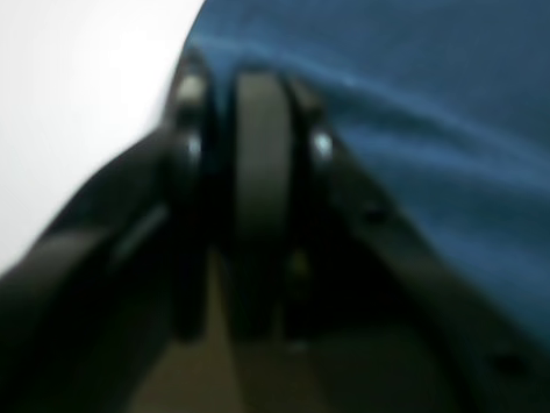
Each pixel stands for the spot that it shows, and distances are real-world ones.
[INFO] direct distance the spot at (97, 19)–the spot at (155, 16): 2.0 cm.
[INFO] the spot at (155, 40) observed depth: 21.1 cm.
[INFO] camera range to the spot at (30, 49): 19.8 cm.
